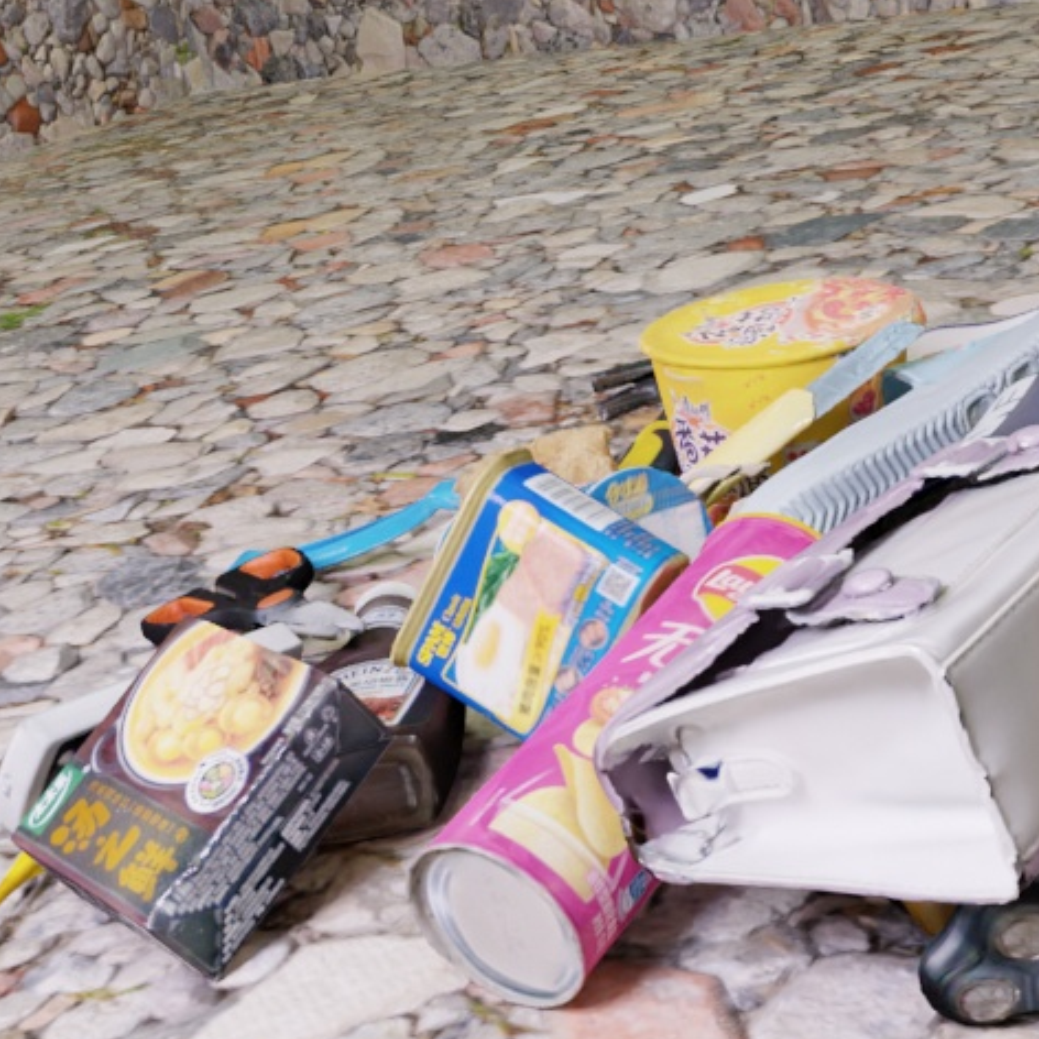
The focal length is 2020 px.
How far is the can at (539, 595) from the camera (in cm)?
81.4
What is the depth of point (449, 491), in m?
1.03
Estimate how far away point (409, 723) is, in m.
0.86
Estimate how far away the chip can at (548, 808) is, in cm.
72.2
